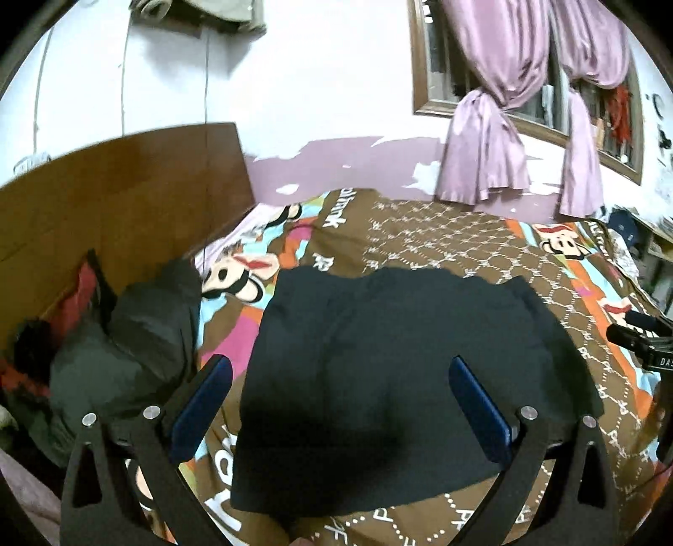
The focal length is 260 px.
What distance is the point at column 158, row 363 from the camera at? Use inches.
roughly 12.0 in
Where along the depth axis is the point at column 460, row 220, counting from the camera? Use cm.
roughly 94.6 cm
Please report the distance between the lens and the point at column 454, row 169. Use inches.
roughly 40.2 in
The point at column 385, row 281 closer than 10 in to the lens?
no
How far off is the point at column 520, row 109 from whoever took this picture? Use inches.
roughly 32.9 in
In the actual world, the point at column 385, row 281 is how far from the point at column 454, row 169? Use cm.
roughly 99.4 cm
